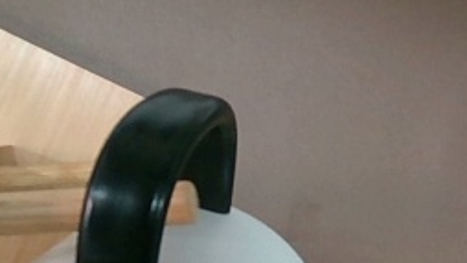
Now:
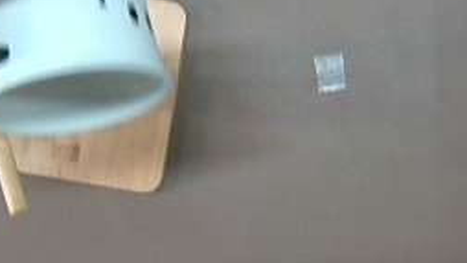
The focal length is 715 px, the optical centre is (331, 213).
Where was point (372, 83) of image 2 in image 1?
[350, 246]
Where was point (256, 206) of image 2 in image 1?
out of view
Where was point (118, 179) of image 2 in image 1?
out of view
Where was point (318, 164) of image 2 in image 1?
out of view
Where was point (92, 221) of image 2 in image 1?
out of view
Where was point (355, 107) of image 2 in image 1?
out of view
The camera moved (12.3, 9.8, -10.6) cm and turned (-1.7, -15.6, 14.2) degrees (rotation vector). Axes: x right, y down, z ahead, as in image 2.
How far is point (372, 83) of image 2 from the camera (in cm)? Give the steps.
Match in image 1: (350, 246)
Lens distortion: small
With the camera's turn undone = (350, 246) rotated by (1.7, 15.6, -14.2) degrees = (554, 195)
Parallax in x = 554 − 372 = 182 px
Pixels from centre = 554 − 331 = 223 px
Depth = (focal length × move right − pixels from centre × move ahead) ÷ parallax = (715 × 12.3 − 223 × (-10.6)) ÷ 182 = (8794.5 − (-2363.8)) ÷ 182 = 11158.3 ÷ 182 = 61.3 cm
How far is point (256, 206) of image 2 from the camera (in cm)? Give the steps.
Match in image 1: out of view, so can't triangulate
Depth by eye ≈ 61.3 cm
